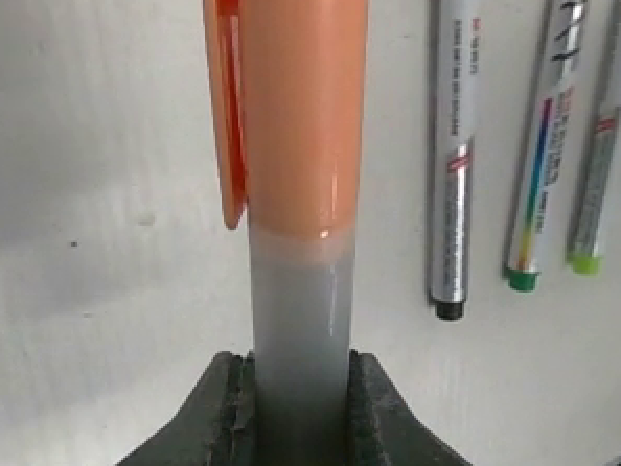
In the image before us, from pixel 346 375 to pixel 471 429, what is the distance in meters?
0.183

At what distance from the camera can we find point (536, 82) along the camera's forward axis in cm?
24.9

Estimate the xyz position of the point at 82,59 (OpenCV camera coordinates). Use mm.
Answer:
(-47, -35, 169)

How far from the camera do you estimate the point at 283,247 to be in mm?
103

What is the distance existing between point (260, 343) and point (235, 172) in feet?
0.082

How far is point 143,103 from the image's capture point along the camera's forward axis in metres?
0.180

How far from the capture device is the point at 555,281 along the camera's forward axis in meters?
0.287

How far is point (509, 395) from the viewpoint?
11.62 inches

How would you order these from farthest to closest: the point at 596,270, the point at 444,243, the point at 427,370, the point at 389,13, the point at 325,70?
the point at 596,270, the point at 427,370, the point at 444,243, the point at 389,13, the point at 325,70

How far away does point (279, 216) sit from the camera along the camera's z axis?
3.96 inches

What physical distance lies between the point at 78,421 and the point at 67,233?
4.8 cm

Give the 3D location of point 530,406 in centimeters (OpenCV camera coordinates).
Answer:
(8.2, 6.5, 30.5)

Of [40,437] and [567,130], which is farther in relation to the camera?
[567,130]

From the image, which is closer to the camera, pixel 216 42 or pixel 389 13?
pixel 216 42

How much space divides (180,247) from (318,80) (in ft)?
0.369

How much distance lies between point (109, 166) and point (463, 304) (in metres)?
0.120

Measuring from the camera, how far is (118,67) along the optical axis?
0.174 m

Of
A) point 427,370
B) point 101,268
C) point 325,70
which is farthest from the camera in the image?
point 427,370

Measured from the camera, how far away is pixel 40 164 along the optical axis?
171 mm

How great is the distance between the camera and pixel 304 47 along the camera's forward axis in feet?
0.290

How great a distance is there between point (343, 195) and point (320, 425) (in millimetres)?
38

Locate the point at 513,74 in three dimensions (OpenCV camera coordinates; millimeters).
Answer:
(59, -46, 242)

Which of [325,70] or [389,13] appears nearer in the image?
[325,70]
